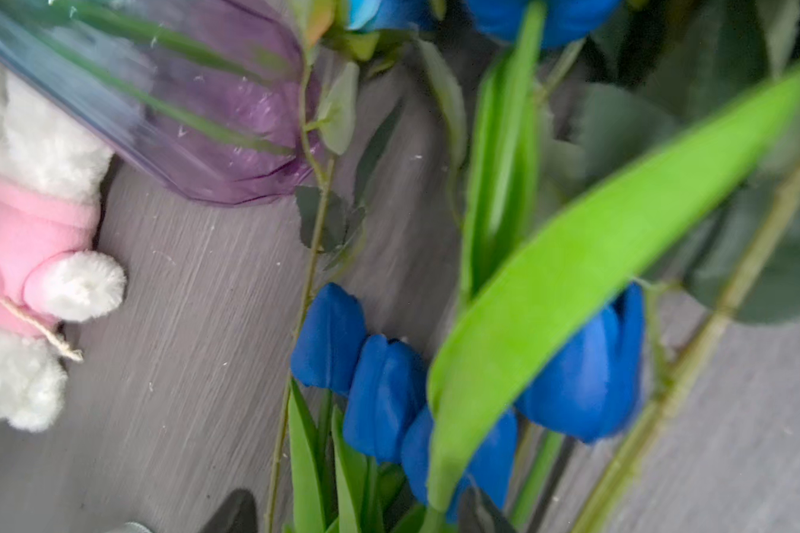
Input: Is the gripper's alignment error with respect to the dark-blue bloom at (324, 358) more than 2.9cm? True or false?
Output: false
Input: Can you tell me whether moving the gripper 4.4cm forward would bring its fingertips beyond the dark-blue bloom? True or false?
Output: false
